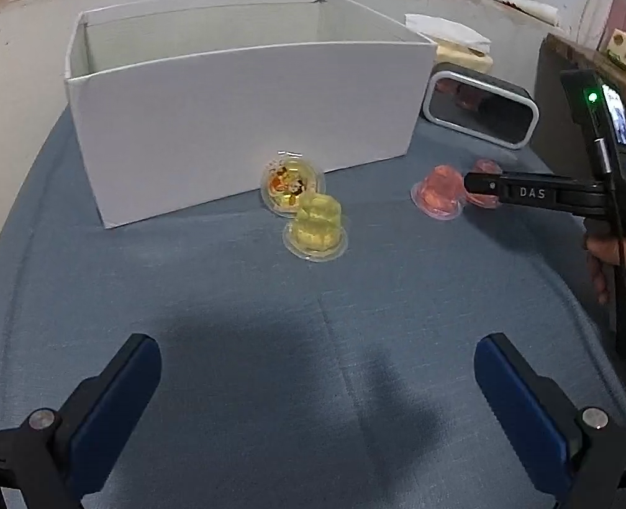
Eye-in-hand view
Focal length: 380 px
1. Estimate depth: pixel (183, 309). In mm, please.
Approximately 221 mm.
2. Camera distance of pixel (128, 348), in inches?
Approximately 3.8 in.
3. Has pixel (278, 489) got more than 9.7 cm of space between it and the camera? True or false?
True.
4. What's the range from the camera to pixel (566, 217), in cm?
Approximately 33.6 cm.
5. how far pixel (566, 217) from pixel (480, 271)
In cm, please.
Approximately 15.8 cm.
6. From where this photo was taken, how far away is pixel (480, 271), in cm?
Approximately 27.2 cm.
